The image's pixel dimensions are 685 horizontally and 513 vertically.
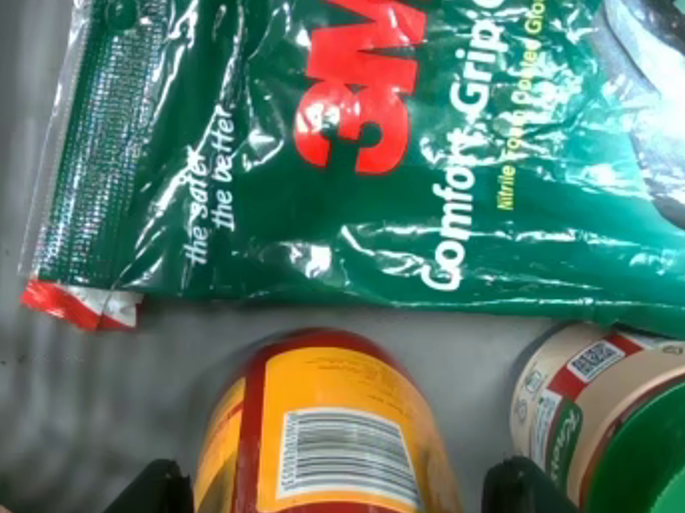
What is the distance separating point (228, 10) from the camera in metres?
0.171

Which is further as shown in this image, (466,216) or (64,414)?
(64,414)

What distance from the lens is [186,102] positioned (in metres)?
0.171

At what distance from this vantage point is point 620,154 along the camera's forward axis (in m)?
0.166

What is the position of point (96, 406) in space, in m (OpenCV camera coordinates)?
(-0.079, 0.048, 0.207)

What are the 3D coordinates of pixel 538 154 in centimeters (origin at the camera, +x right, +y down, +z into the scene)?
(5.0, -2.6, 16.7)

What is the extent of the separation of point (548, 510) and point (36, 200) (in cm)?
16.6

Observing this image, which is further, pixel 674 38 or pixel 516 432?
pixel 516 432

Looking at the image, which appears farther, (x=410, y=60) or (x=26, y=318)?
(x=26, y=318)

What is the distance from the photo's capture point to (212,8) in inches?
6.71

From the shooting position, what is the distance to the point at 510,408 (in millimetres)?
209

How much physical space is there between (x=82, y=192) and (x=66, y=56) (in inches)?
1.56

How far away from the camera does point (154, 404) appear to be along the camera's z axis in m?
0.207

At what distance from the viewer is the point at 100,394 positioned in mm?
207

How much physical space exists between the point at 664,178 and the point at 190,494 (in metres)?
0.138

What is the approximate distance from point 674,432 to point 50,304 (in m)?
0.166

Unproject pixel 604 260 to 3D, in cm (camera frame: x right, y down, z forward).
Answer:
(6.8, 0.1, 16.7)

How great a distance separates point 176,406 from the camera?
0.681ft

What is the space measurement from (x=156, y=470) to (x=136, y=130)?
0.107m

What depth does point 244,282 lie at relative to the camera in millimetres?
175

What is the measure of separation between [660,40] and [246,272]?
12.3 centimetres
